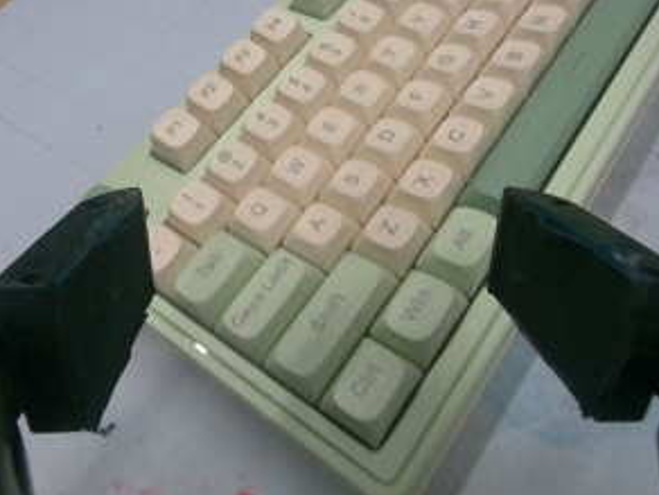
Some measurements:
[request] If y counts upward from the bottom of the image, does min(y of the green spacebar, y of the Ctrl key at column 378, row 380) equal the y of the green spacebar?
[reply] no
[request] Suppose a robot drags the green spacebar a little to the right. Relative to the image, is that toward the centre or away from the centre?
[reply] away from the centre
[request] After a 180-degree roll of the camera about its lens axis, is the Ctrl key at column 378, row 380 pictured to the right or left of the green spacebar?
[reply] right
